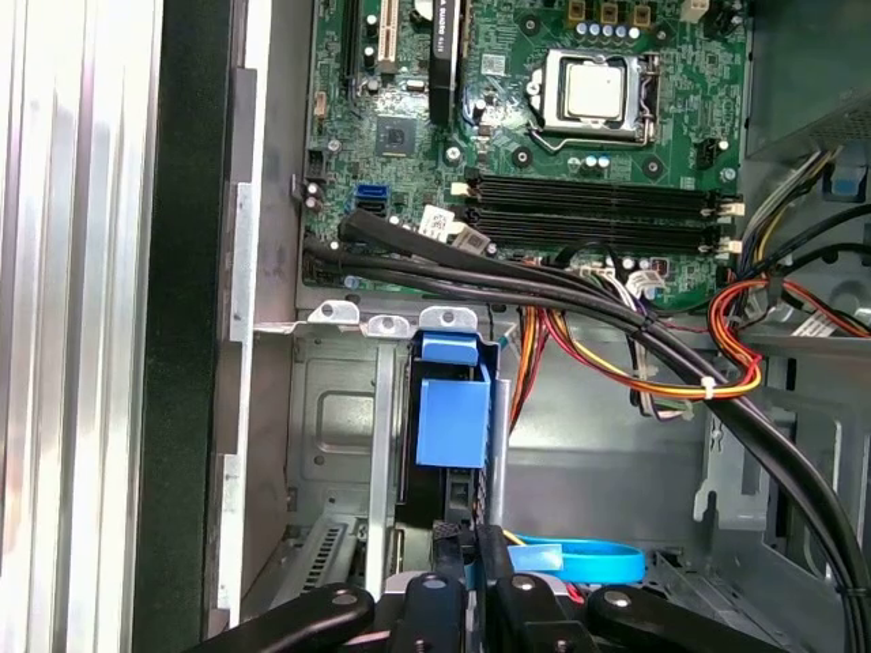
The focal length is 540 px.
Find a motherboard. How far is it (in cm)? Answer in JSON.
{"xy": [519, 129], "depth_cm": 30.2}
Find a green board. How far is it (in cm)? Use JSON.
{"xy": [702, 68], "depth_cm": 30.6}
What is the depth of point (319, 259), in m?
0.27
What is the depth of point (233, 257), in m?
0.15
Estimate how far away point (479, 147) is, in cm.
30.2
